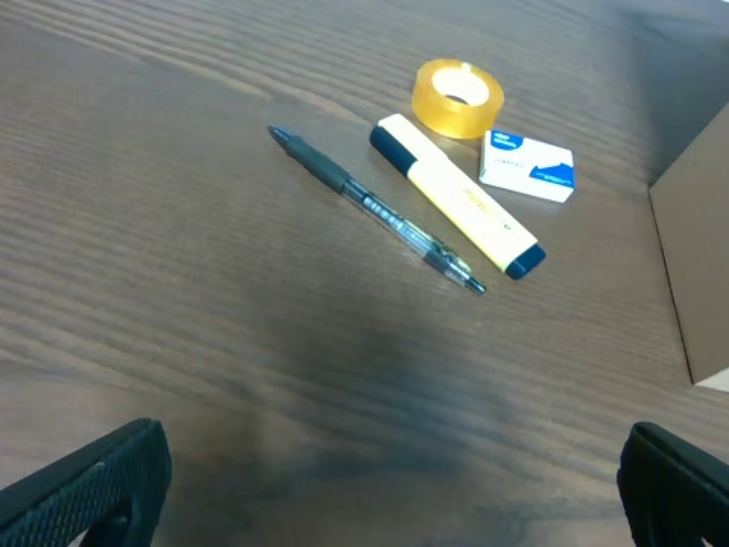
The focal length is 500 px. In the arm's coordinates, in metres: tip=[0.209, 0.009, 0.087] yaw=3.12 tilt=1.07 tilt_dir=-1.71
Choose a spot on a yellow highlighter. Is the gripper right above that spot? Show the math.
Yellow highlighter: pixel (470, 207)
Going straight down, the gripper lands at: (329, 522)
Gap right in the picture ≈ 0.059 m
Gap up in the picture ≈ 0.147 m
Picture right, in the arm's axes = (cos(yaw), sin(yaw)) = (cos(3.12), sin(3.12)) = (-1.000, 0.022)
Picture up, in the arm's axes = (-sin(yaw), cos(yaw)) = (-0.022, -1.000)
Move = gap right × picture right + gap up × picture up = 0.059 × (-1.000, 0.022) + 0.147 × (-0.022, -1.000) = (-0.062, -0.146) m
Target = tip + move = (0.209, 0.009) + (-0.062, -0.146) = (0.147, -0.137) m
Length of the move = √((-0.062)² + (-0.146)²) = 0.159 m
Lined up (within 0.02 m)? 0.159 ≥ 0.02, so no
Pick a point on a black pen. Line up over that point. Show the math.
Black pen: pixel (328, 172)
Going straight down, the gripper lands at: (329, 522)
Gap right in the picture ≈ -0.014 m
Gap up in the picture ≈ 0.161 m
Picture right, in the arm's axes = (cos(yaw), sin(yaw)) = (cos(3.12), sin(3.12)) = (-1.000, 0.022)
Picture up, in the arm's axes = (-sin(yaw), cos(yaw)) = (-0.022, -1.000)
Move = gap right × picture right + gap up × picture up = -0.014 × (-1.000, 0.022) + 0.161 × (-0.022, -1.000) = (0.010, -0.161) m
Target = tip + move = (0.209, 0.009) + (0.010, -0.161) = (0.219, -0.152) m
Length of the move = √(0.010² + (-0.161)²) = 0.161 m
Lined up before moving (within 0.02 m)? 0.161 ≥ 0.02, so no
